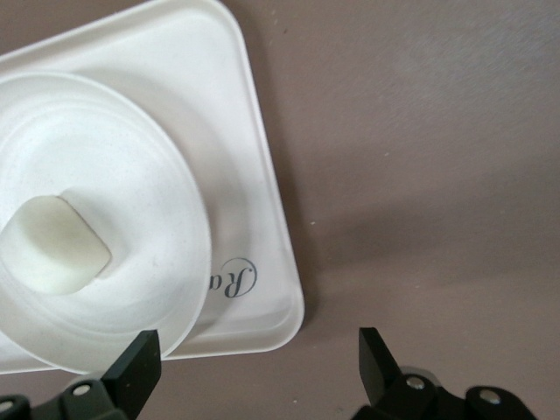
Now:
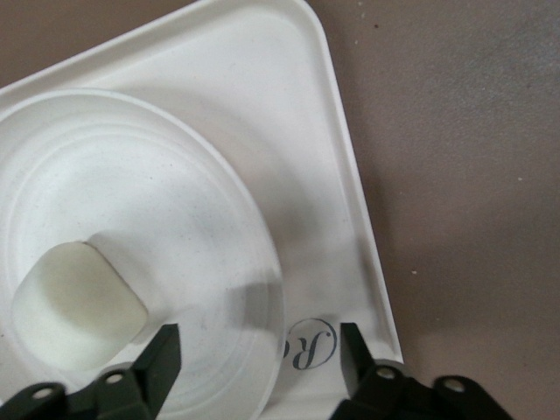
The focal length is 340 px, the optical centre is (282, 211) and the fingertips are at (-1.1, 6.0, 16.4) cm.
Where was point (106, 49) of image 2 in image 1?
[69, 37]
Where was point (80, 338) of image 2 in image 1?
[55, 269]
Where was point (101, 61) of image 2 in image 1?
[66, 46]
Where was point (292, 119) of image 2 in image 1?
[221, 101]
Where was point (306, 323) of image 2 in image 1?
[234, 261]
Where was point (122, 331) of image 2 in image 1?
[89, 266]
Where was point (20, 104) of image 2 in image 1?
out of view
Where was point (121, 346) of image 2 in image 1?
[88, 278]
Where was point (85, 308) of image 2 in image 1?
[58, 246]
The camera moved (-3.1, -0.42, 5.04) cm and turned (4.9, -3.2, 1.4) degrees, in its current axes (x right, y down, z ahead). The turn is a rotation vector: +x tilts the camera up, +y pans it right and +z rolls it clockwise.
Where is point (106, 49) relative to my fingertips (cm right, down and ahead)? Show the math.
In image 1: (69, 37)
Lens distortion: small
With the camera's turn undone = (69, 37) rotated by (-4.9, 3.2, -1.4) degrees = (98, 82)
Disparity in y = 82 − 49 = 33 px
Pixels from centre = 82 − 211 = -129 px
Depth = (focal length × move down − pixels from centre × move ahead) / disparity = (340 × (-0.42) − (-129) × 5.04) / 33 = (-142.8 − (-650.16)) / 33 = 507.36 / 33 = 15.4 cm
Right of the camera = (x − centre x) × depth / focal length = (106 − 282) × 15.4 / 340 = -8.0 cm
Down from the camera = (y − centre y) × depth / focal length = (49 − 211) × 15.4 / 340 = -7.3 cm
From the fingertips = (right, down, depth) − fingertips = (-8.0, -7.3, 15.4) − (-1.1, 6.0, 16.4) = (-6.9, -13.3, -1.0) cm
Between the fingers? no
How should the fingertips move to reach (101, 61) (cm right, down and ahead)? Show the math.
In image 1: (66, 46)
Lens distortion: small
With the camera's turn undone = (66, 46) rotated by (-4.9, 3.2, -1.4) degrees = (95, 90)
Disparity in y = 90 − 61 = 29 px
Pixels from centre = 90 − 211 = -121 px
Depth = (focal length × move down − pixels from centre × move ahead) / disparity = (340 × (-0.42) − (-121) × 5.04) / 29 = (-142.8 − (-609.84)) / 29 = 467.04 / 29 = 16.1 cm
Right of the camera = (x − centre x) × depth / focal length = (101 − 282) × 16.1 / 340 = -8.6 cm
Down from the camera = (y − centre y) × depth / focal length = (61 − 211) × 16.1 / 340 = -7.1 cm
From the fingertips = (right, down, depth) − fingertips = (-8.6, -7.1, 16.1) − (-1.1, 6.0, 16.4) = (-7.5, -13.1, -0.3) cm
Between the fingers? no
